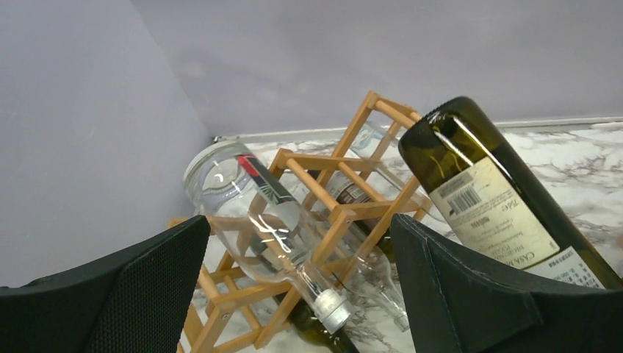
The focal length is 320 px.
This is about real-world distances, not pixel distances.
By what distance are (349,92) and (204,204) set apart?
42.1cm

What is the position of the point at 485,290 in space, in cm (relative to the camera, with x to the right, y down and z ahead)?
(3.9, 2.5, 7.1)

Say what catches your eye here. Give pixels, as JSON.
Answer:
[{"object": "clear bottle", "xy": [253, 209]}]

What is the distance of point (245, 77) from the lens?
2.155 ft

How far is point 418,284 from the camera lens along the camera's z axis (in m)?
0.114

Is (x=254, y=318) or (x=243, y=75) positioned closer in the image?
(x=254, y=318)

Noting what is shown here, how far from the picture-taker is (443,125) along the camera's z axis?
0.255 metres

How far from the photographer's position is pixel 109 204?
1.566 feet

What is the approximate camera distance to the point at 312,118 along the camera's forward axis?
73.4 cm

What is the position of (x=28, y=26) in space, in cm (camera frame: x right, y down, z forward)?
(-33.8, -18.2, 37.3)

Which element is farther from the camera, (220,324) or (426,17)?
(426,17)

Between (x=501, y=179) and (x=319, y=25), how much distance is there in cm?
44.2

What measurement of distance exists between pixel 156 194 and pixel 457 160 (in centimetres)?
53.3

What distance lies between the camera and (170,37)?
0.595 meters

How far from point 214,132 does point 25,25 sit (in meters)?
0.443

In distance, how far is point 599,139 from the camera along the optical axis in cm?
62.5

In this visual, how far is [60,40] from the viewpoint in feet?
1.351

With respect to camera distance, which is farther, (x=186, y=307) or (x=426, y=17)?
(x=426, y=17)
